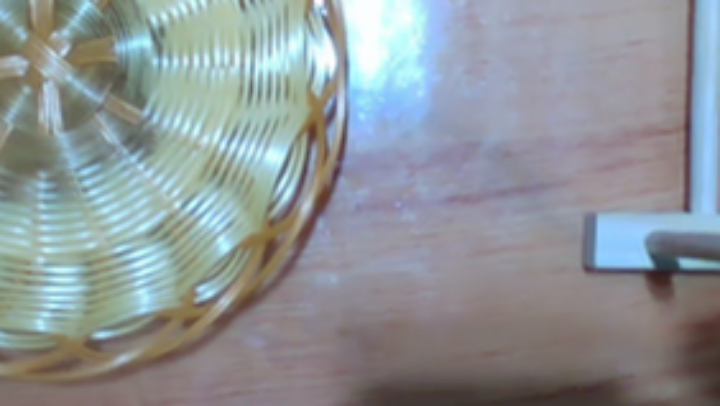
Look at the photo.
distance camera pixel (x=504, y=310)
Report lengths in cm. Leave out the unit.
42.5
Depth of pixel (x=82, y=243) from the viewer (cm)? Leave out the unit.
41.0
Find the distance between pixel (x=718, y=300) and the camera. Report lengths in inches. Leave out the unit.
16.8
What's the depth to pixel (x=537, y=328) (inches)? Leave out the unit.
16.7
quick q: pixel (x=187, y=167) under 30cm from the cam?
nope
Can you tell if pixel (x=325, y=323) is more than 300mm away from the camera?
yep
